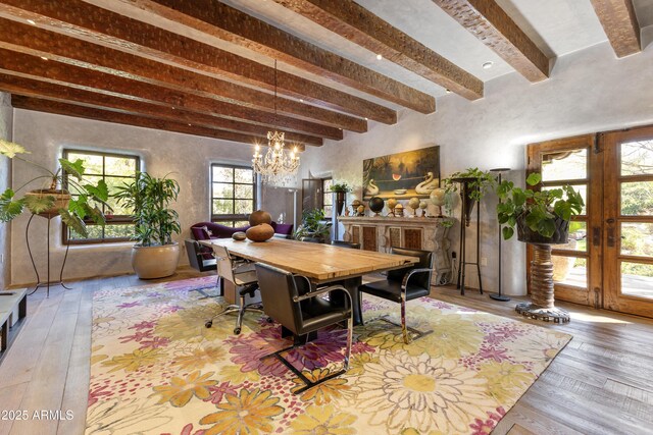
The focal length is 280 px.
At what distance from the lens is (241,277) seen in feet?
9.36

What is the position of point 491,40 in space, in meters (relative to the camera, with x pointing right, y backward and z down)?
(1.57, -2.71, -1.69)

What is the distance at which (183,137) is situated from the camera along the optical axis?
5.95m

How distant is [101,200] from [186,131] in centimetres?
233

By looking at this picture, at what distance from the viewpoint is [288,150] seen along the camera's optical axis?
7.09m

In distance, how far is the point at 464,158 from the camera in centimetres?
439

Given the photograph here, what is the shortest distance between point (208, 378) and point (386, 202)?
169 inches

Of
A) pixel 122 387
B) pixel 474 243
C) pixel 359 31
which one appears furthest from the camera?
pixel 474 243

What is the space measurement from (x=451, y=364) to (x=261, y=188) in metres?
5.88

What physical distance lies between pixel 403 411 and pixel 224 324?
197 centimetres

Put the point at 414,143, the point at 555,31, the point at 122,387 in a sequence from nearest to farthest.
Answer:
the point at 122,387
the point at 555,31
the point at 414,143

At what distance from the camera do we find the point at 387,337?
2.60 m

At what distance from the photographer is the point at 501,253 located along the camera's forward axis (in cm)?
400

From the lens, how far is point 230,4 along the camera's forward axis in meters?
2.51

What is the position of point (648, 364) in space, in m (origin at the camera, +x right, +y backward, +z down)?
(2.40, -2.13, 1.10)

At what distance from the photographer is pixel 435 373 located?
2023 mm

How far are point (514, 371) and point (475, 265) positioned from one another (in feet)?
8.02

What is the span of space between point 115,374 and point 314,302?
4.93ft

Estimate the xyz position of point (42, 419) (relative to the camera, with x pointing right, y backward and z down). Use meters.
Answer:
(-1.60, -1.60, 1.14)

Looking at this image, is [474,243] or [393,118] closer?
[474,243]

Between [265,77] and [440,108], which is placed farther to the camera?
[440,108]

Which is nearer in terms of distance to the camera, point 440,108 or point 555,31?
point 555,31

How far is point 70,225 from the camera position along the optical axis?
345 centimetres
